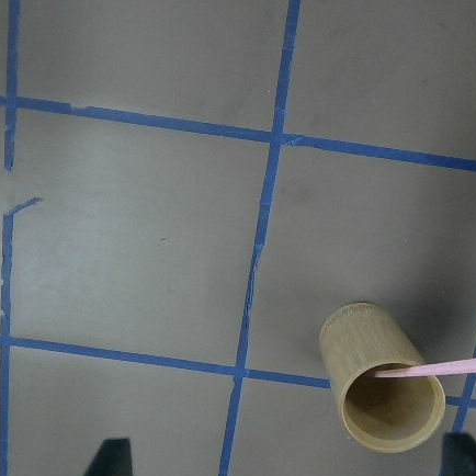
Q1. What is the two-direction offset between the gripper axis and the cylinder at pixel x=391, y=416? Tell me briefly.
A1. Shift 114 millimetres right and 107 millimetres down.

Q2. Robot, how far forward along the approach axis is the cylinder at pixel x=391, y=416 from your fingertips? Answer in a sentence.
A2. Depth-wise, along the approach, the cylinder at pixel x=391, y=416 lies in front of the fingers by 275 millimetres.

